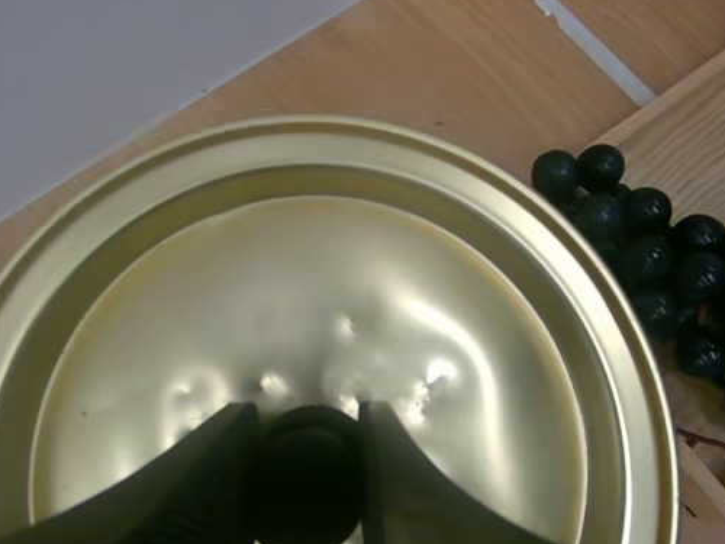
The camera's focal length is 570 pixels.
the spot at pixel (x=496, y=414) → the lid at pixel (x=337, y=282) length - 2.2 in
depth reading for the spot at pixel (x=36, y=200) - 11.3 in
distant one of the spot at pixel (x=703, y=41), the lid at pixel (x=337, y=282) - the spot at pixel (x=703, y=41)
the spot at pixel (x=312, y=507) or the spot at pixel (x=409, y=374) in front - the spot at pixel (x=312, y=507)
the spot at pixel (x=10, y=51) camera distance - 11.3 in
